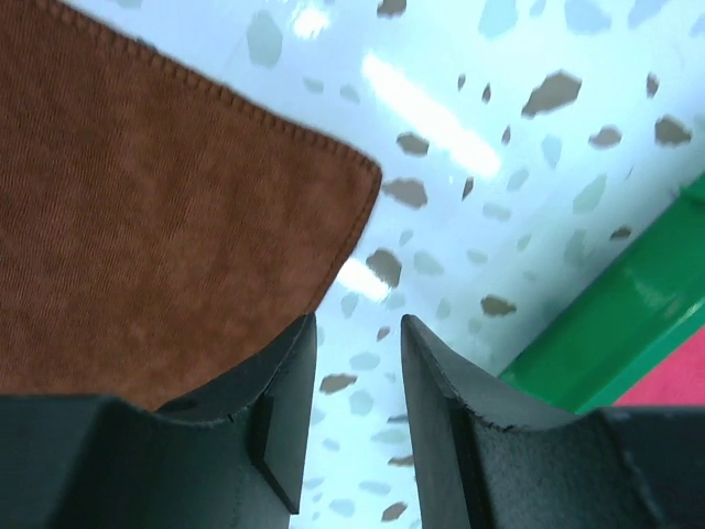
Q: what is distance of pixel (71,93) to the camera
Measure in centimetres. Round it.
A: Roughly 16 cm.
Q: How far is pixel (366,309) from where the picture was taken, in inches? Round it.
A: Approximately 8 in.
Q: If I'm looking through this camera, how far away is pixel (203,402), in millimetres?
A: Its depth is about 72 mm.
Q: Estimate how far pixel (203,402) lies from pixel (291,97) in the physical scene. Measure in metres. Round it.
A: Approximately 0.13 m.
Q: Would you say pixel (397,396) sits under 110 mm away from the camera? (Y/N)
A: N.
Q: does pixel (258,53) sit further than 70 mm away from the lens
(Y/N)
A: Y.
